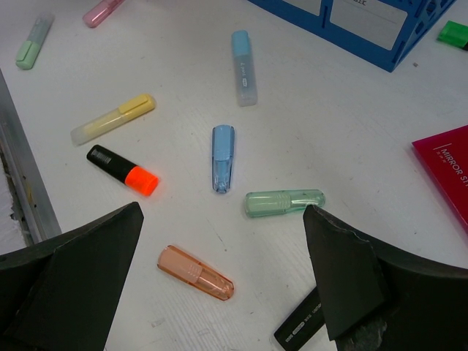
Would the claim 'the orange highlighter at pixel 135,177 sits to the left of the smaller blue marker at pixel 223,133 from the camera's view' be a mistake?
No
Which edge of the image, right or left, should be trimmed inward to remove the smaller blue marker at pixel 223,133 while keeping the orange highlighter at pixel 135,177?
Right
